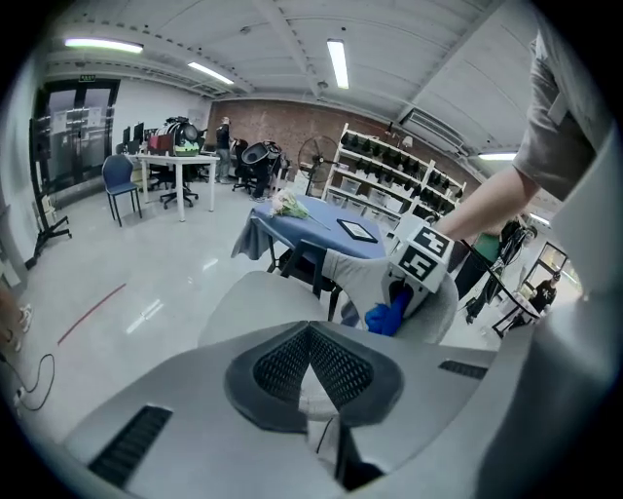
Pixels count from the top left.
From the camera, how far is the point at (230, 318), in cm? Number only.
40.4

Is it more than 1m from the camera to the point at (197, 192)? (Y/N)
Y

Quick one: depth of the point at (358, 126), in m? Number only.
2.857

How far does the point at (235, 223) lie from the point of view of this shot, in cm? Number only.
183.3

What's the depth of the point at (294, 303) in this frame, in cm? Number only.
53.1

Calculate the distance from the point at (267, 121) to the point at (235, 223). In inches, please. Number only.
136.8

